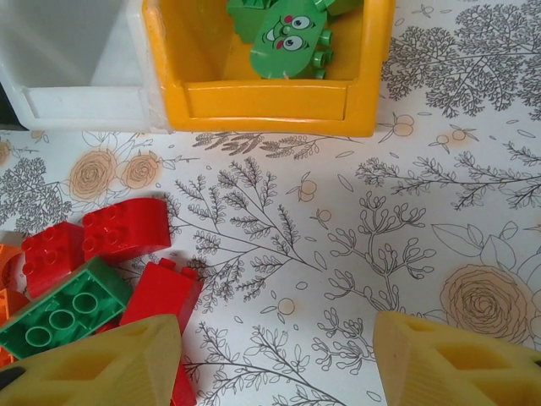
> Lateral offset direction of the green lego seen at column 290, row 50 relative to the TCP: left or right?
Right.
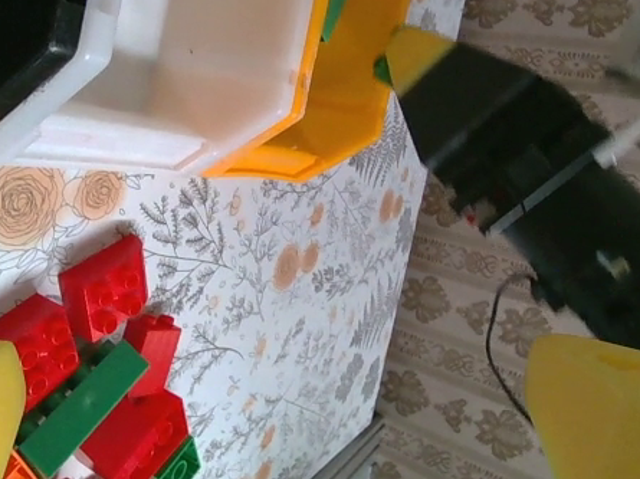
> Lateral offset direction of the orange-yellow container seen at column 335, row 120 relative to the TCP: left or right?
Right.
